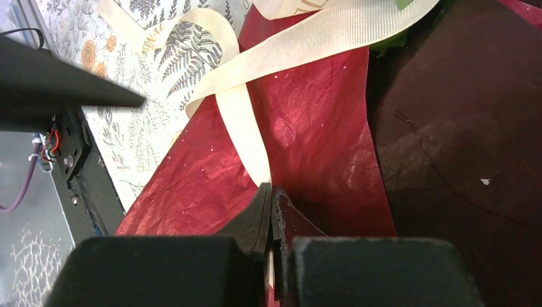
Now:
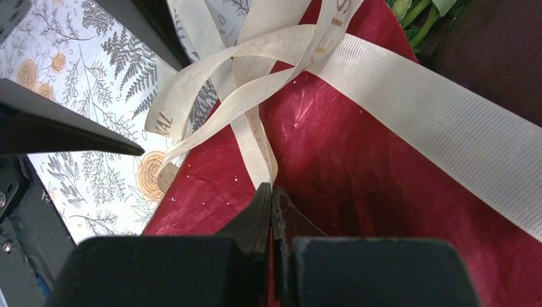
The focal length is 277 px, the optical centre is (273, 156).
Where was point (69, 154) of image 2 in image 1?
[118, 126]
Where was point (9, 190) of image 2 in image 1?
[75, 153]
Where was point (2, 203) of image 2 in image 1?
[71, 164]
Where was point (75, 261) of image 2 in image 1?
on the gripper
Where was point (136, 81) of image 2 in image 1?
[171, 63]
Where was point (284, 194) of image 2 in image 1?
on the gripper
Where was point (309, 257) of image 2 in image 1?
on the gripper
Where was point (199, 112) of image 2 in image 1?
hidden
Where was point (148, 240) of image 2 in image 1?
on the gripper
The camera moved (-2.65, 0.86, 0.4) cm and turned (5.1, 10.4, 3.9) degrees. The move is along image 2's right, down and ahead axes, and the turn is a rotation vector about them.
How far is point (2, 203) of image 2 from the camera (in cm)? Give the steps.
Match in image 1: (71, 164)
Lens distortion: small
Corrected for the turn = (71, 164) rotated by (-5.1, -10.4, -3.9) degrees = (-19, 211)
Disparity in x = -19 - 2 = -21 px
Pixels from centre = -19 - 273 = -292 px
Depth = (focal length * move right - pixels from centre * move ahead) / disparity = (277 * (-2.65) - (-292) * 0.4) / (-21) = (-734.05 - (-116.8)) / (-21) = -617.25 / (-21) = 29.4 cm
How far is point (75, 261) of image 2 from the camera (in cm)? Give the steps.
Match in image 1: it moves with the camera, so can't triangulate
Depth ~ 3.2 cm
